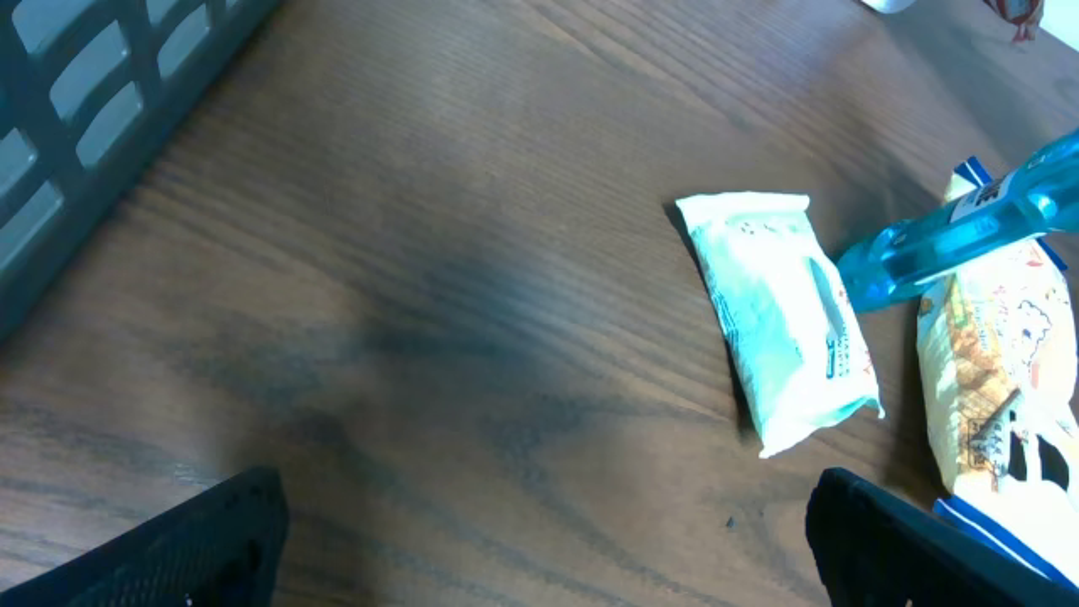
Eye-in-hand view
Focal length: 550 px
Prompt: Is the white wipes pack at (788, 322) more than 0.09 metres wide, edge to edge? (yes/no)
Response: No

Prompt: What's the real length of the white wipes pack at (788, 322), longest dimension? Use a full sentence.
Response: Along its longest axis, the white wipes pack at (788, 322) measures 0.11 metres.

